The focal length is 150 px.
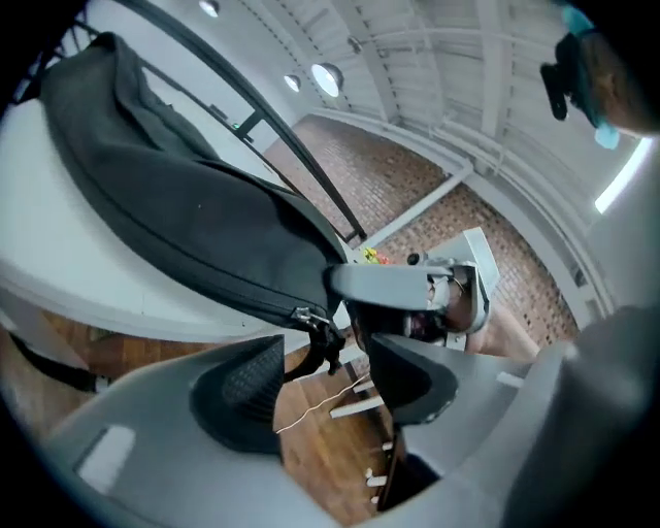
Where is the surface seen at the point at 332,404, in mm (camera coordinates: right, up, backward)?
(18, -1247, -1077)

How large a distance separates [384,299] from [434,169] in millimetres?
2449

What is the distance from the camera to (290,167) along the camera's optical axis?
3360 mm

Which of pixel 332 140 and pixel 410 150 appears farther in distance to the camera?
pixel 332 140

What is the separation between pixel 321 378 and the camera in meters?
1.182

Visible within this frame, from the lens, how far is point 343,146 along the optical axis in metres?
2.675

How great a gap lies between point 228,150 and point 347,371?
197.7 cm

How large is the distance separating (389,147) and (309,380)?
3.260 m

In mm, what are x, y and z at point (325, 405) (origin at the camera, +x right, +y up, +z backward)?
(-43, -1207, -1030)

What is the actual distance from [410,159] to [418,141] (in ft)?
1.140

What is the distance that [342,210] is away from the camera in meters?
1.388

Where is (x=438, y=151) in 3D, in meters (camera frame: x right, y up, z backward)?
(1.479, 1.519, -1.608)

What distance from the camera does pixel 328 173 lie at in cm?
261.7

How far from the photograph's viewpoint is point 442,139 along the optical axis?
154.1 cm

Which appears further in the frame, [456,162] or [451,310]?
[456,162]

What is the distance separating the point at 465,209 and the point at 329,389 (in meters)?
2.328

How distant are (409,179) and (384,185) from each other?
36.0cm

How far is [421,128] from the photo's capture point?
1.995m

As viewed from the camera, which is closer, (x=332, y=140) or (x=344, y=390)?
(x=344, y=390)

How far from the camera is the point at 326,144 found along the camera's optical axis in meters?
2.977

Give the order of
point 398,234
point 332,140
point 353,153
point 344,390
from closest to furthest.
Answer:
1. point 344,390
2. point 398,234
3. point 353,153
4. point 332,140

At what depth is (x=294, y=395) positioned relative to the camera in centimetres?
91.7

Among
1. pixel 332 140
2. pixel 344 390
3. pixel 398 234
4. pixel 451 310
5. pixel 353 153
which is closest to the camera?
pixel 451 310
